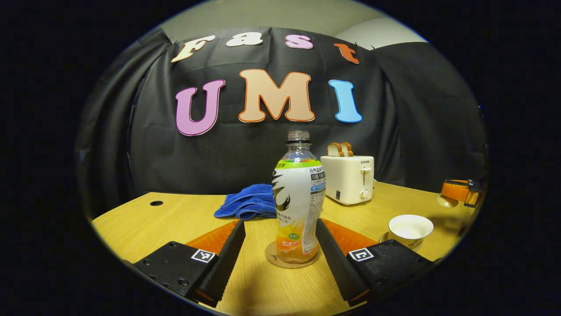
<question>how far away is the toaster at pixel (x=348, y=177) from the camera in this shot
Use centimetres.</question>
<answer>34.7 centimetres</answer>
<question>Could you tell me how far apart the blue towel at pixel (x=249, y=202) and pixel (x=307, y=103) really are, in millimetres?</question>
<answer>585 millimetres</answer>
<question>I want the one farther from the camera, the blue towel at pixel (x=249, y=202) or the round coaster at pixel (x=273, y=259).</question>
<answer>The blue towel</answer>
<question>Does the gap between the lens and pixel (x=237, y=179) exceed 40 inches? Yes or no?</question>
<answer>No</answer>
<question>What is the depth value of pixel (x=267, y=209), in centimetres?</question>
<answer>31.3 centimetres</answer>
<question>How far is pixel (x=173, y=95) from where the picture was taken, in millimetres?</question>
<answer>505 millimetres</answer>
